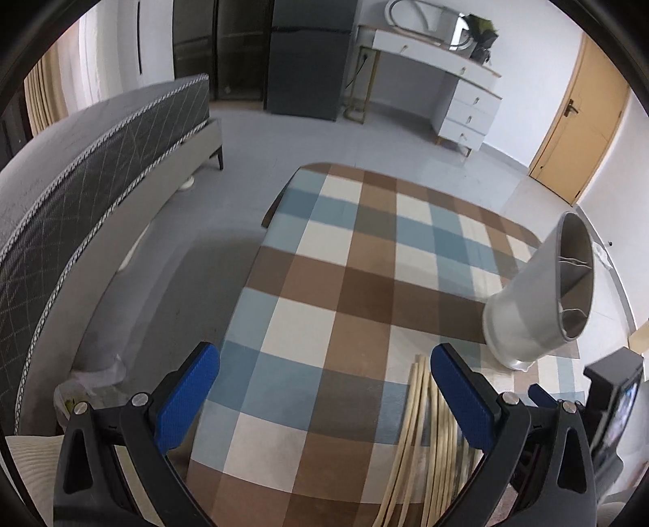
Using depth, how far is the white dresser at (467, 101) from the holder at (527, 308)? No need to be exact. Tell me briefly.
Looks like 165 centimetres.
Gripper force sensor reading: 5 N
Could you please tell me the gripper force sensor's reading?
5 N
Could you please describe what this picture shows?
A gripper with blue pads reaches over a table with a checked cloth, holding thin wooden sticks and a pale divided container, in a room with furniture along the walls and a wooden door.
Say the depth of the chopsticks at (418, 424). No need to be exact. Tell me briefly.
Looks like 20 centimetres.
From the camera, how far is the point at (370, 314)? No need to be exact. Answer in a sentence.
It's about 27 centimetres away.
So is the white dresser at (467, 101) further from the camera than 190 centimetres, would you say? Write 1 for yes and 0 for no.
0
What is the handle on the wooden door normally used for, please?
Opening and closing the door.
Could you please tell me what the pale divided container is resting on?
It is on the table covered with a checked cloth.
